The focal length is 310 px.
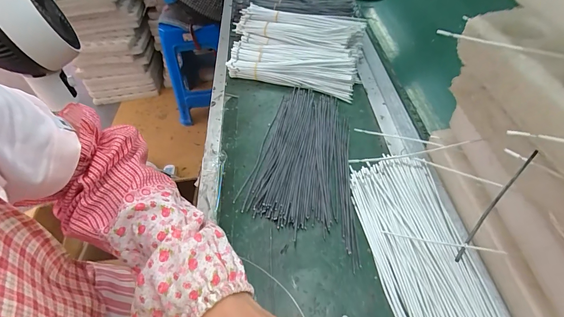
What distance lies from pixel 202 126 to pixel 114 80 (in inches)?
24.70

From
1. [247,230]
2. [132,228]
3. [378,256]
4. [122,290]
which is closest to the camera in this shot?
[132,228]

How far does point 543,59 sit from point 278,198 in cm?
25.0

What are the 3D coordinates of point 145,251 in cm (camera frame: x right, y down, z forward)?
(-11.3, 7.7, 25.5)

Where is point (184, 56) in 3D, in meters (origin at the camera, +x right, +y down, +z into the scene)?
(-0.529, -0.553, 1.654)

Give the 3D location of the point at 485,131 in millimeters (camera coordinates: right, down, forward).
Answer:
(172, -23, 260)

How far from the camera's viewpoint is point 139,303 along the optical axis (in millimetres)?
224

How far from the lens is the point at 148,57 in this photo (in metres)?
1.741

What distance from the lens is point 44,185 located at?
0.240m

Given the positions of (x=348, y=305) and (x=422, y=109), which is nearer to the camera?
(x=348, y=305)

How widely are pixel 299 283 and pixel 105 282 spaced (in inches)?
9.63

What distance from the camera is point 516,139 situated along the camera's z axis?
0.220m

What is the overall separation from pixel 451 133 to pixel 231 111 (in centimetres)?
29.4

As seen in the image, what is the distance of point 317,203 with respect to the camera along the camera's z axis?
1.114 ft

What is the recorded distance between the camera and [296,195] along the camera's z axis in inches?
13.52

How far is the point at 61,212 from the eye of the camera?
0.915ft

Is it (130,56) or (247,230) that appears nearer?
(247,230)

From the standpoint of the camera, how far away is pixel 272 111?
0.451 meters

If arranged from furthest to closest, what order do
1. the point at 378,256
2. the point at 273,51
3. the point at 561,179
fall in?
1. the point at 273,51
2. the point at 378,256
3. the point at 561,179

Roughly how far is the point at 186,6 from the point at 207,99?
1.437 feet

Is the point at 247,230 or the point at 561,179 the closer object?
the point at 561,179

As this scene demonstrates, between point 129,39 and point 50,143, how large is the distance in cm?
164.8

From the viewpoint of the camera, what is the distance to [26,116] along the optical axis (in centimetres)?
23.1
